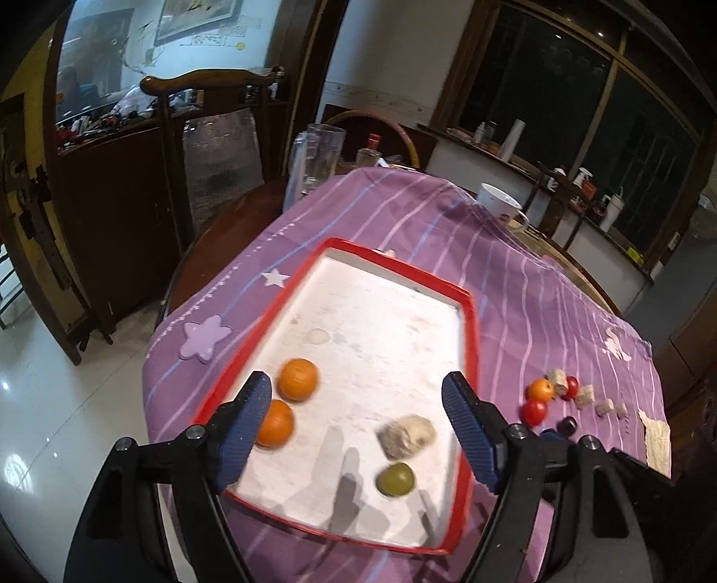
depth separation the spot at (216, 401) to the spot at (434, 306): 0.166 metres
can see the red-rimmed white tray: yes
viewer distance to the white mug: 0.503 metres
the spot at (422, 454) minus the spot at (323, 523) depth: 0.056 metres
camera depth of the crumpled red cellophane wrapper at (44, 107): not visible
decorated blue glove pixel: can't see any decorated blue glove
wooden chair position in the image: (211, 135)
